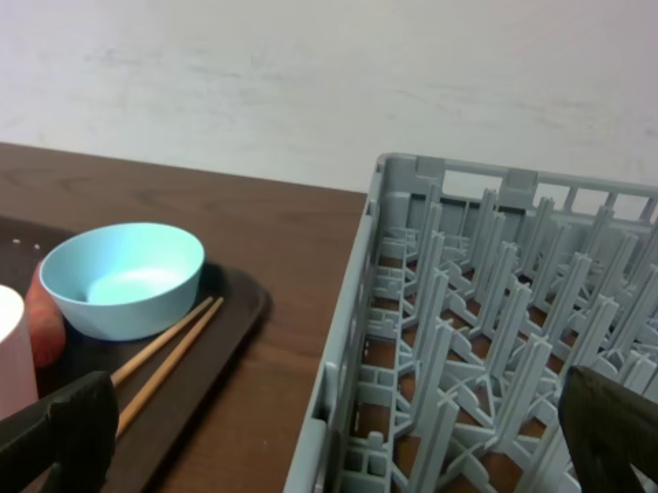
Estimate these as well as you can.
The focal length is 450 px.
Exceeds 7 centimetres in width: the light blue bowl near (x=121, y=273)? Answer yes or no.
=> Yes
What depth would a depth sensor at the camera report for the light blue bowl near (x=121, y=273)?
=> Depth: 38.6 centimetres.
